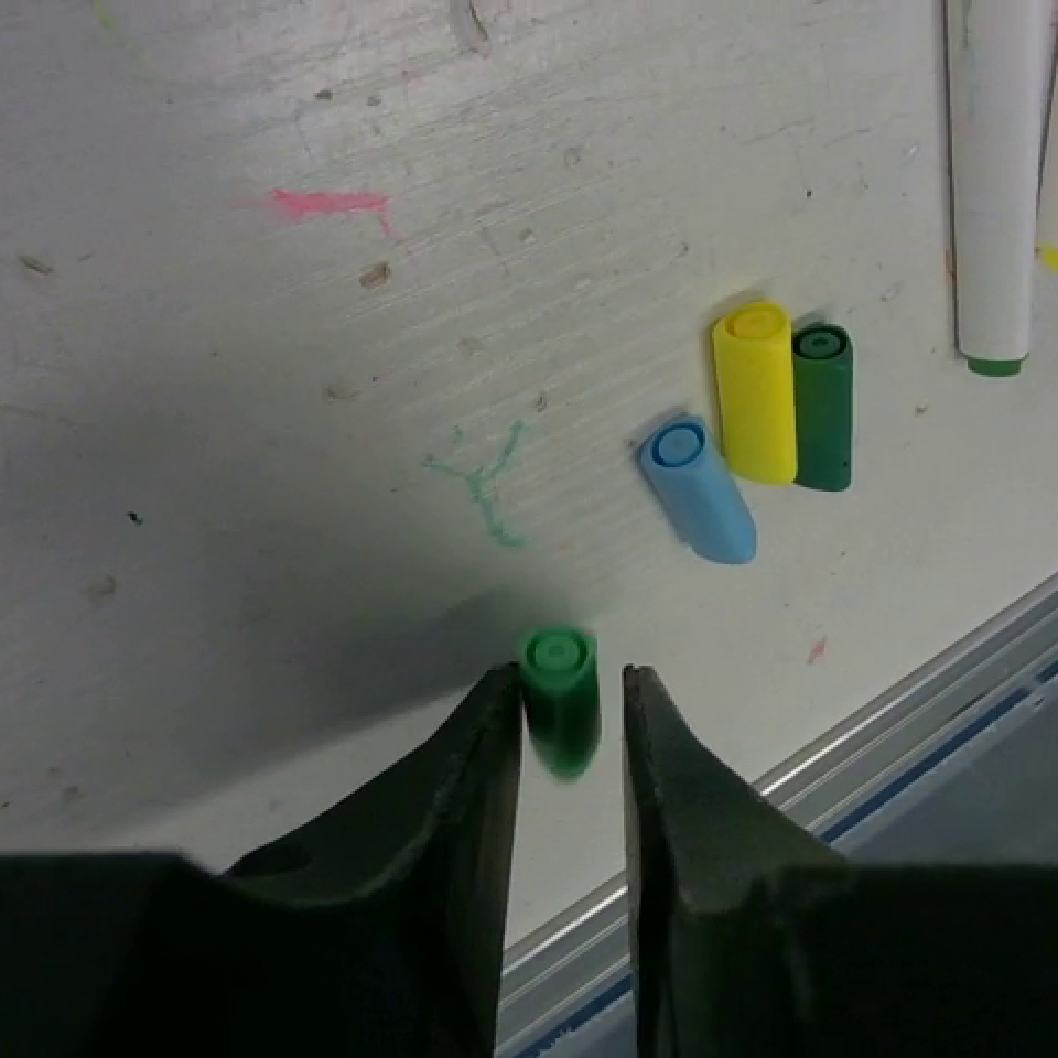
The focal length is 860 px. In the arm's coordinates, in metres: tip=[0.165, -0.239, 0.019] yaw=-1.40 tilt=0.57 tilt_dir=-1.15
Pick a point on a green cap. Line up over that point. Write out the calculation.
Green cap: pixel (558, 655)
Where the gripper would land: (585, 677)
Offset right in the picture ≈ -0.005 m
Offset up in the picture ≈ 0.010 m
Picture right, in the arm's axes = (cos(yaw), sin(yaw)) = (cos(-1.40), sin(-1.40)) = (0.170, -0.985)
Picture up, in the arm's axes = (-sin(yaw), cos(yaw)) = (0.985, 0.170)
Move = offset right × picture right + offset up × picture up = -0.005 × (0.170, -0.985) + 0.010 × (0.985, 0.170) = (0.009, 0.007) m
Goal = tip + move = (0.165, -0.239) + (0.009, 0.007) = (0.174, -0.232) m
Length of the move = √(0.009² + 0.007²) = 0.011 m
Lined up before moving (within 0.02 m)? 0.011 < 0.02, so yes
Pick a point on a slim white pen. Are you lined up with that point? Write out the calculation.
Slim white pen: pixel (999, 38)
Where the gripper would land: (585, 677)
Offset right in the picture ≈ 0.073 m
Offset up in the picture ≈ 0.091 m
Picture right, in the arm's axes = (cos(yaw), sin(yaw)) = (cos(-1.40), sin(-1.40)) = (0.170, -0.985)
Picture up, in the arm's axes = (-sin(yaw), cos(yaw)) = (0.985, 0.170)
Move = offset right × picture right + offset up × picture up = 0.073 × (0.170, -0.985) + 0.091 × (0.985, 0.170) = (0.102, -0.056) m
Goal = tip + move = (0.165, -0.239) + (0.102, -0.056) = (0.267, -0.295) m
Length of the move = √(0.102² + (-0.056)²) = 0.116 m
Lined up (within 0.02 m)? 0.116 ≥ 0.02, so no
